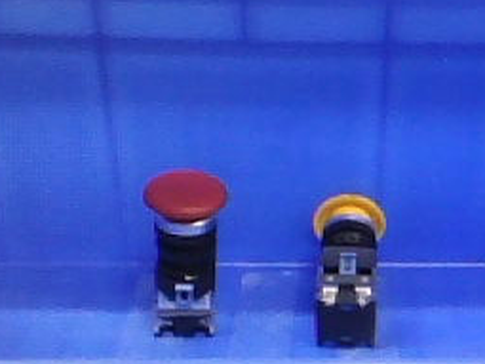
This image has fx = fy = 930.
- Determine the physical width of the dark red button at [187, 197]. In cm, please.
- 3.7 cm, roughly.
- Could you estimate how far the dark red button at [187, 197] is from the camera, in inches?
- That's 16.5 in.
